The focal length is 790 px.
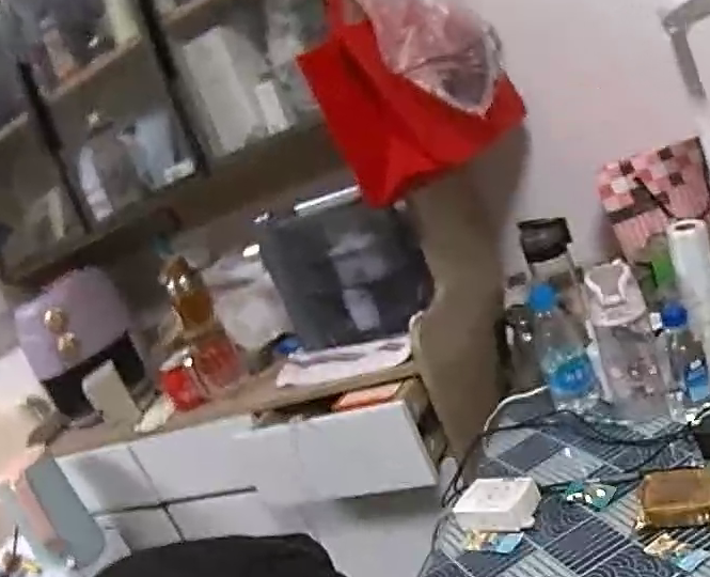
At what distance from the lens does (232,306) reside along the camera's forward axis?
144.9cm

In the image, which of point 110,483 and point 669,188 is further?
point 110,483

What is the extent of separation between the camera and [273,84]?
1266 millimetres

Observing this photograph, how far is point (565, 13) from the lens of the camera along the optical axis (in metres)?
1.21

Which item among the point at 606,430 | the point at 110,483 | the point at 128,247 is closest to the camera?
the point at 606,430

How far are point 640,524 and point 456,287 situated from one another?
581 millimetres

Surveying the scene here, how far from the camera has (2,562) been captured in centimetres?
151.5

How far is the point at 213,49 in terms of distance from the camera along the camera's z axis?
4.167 ft

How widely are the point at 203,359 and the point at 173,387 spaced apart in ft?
0.26

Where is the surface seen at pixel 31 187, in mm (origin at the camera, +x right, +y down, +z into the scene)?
(-679, -234, 1570)

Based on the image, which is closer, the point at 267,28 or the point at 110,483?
the point at 267,28

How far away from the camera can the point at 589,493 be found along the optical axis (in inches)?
32.49

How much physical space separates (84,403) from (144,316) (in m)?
0.24

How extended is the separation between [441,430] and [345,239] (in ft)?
1.06

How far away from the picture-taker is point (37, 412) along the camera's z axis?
6.065 feet

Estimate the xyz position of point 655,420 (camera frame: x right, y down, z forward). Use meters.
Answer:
(0.359, 0.154, 0.903)

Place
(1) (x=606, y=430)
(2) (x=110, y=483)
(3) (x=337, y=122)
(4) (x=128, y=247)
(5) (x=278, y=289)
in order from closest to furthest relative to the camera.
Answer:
(1) (x=606, y=430) → (3) (x=337, y=122) → (5) (x=278, y=289) → (2) (x=110, y=483) → (4) (x=128, y=247)

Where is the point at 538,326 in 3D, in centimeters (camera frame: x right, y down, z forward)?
(23.5, 4.7, 100.7)

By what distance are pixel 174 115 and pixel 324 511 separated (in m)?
0.72

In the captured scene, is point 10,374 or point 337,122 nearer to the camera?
point 337,122

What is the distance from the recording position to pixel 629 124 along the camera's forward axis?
123.5 centimetres

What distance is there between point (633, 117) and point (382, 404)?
0.62 metres

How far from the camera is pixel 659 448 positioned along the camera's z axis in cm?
85.0
